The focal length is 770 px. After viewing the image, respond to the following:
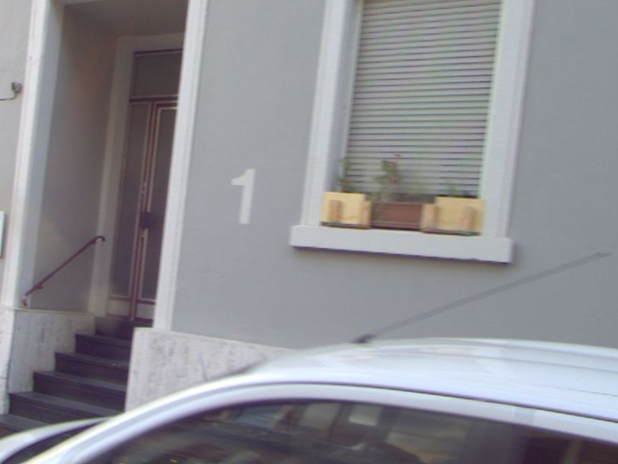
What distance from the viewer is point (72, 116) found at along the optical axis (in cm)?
715

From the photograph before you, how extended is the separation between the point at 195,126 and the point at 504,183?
7.67ft

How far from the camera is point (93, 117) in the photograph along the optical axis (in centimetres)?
743

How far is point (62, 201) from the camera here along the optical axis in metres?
7.07

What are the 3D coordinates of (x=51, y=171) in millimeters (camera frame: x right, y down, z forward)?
(-2367, -543, 6890)

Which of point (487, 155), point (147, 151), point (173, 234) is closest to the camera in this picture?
point (487, 155)

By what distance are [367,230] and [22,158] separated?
3311mm

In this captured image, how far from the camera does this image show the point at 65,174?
23.2ft

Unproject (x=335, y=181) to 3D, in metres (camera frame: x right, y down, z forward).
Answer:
(0.17, -0.34, 5.61)

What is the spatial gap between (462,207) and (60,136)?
3.79 m

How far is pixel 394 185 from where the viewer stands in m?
5.44

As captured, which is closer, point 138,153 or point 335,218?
point 335,218

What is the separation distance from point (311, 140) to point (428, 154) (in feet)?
2.66

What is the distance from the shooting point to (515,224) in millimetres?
5037

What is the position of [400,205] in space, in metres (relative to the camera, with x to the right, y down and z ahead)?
(0.59, -0.16, 5.32)

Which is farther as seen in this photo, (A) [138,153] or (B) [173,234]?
(A) [138,153]

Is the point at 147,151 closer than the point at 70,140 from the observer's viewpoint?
No

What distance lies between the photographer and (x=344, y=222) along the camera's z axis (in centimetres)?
546

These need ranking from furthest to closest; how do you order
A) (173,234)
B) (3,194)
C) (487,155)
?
1. (3,194)
2. (173,234)
3. (487,155)

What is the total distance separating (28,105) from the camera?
6.76 meters

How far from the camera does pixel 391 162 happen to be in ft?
18.0

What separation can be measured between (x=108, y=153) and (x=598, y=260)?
15.5 feet

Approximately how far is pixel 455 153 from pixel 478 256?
71 cm
